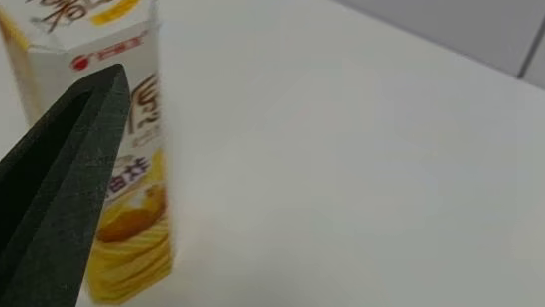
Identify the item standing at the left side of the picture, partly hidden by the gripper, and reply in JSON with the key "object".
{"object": "white and yellow snack box"}
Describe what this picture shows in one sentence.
A dark gripper finger is in front of a white and yellow snack box with Chinese lettering on a plain white surface, with a grey area at the top right.
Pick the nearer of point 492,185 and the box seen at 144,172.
the box seen at 144,172
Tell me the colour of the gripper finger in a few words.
Black or dark grey
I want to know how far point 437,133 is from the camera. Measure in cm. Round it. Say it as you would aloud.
fifty-three centimetres
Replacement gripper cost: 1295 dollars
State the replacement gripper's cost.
1295 dollars
